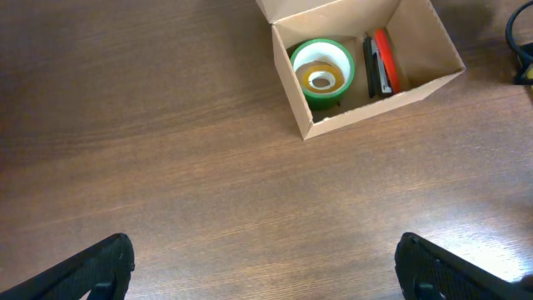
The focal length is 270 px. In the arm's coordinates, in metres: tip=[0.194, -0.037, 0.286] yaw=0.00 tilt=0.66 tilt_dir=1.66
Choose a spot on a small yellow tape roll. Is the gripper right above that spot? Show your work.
Small yellow tape roll: at (322, 67)
Spot straight below the gripper: (280, 215)
Error right in the picture ≈ 0.064 m
Error up in the picture ≈ 0.219 m
Picture right, in the arm's axes = (cos(yaw), sin(yaw)) = (cos(0.00), sin(0.00)) = (1.000, 0.000)
Picture up, in the arm's axes = (-sin(yaw), cos(yaw)) = (0.000, 1.000)
Move = error right · picture right + error up · picture up = 0.064 · (1.000, 0.000) + 0.219 · (0.000, 1.000) = (0.064, 0.219) m
Goal = tip + move = (0.194, -0.037) + (0.064, 0.219) = (0.258, 0.182) m
Length of the move = √(0.064² + 0.219²) = 0.228 m
Lined up (within 0.02 m)? 0.228 ≥ 0.02, so no
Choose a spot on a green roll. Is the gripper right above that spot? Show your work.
Green roll: at (321, 50)
Spot straight below the gripper: (280, 215)
Error right in the picture ≈ 0.059 m
Error up in the picture ≈ 0.232 m
Picture right, in the arm's axes = (cos(yaw), sin(yaw)) = (cos(0.00), sin(0.00)) = (1.000, 0.000)
Picture up, in the arm's axes = (-sin(yaw), cos(yaw)) = (0.000, 1.000)
Move = error right · picture right + error up · picture up = 0.059 · (1.000, 0.000) + 0.232 · (0.000, 1.000) = (0.059, 0.232) m
Goal = tip + move = (0.194, -0.037) + (0.059, 0.232) = (0.253, 0.195) m
Length of the move = √(0.059² + 0.232²) = 0.239 m
Lined up (within 0.02 m)? 0.239 ≥ 0.02, so no
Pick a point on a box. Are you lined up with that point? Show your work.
Box: at (339, 20)
Spot straight below the gripper: (280, 215)
Error right in the picture ≈ 0.084 m
Error up in the picture ≈ 0.271 m
Picture right, in the arm's axes = (cos(yaw), sin(yaw)) = (cos(0.00), sin(0.00)) = (1.000, 0.000)
Picture up, in the arm's axes = (-sin(yaw), cos(yaw)) = (0.000, 1.000)
Move = error right · picture right + error up · picture up = 0.084 · (1.000, 0.000) + 0.271 · (0.000, 1.000) = (0.084, 0.271) m
Goal = tip + move = (0.194, -0.037) + (0.084, 0.271) = (0.278, 0.234) m
Length of the move = √(0.084² + 0.271²) = 0.284 m
Lined up (within 0.02 m)? 0.284 ≥ 0.02, so no
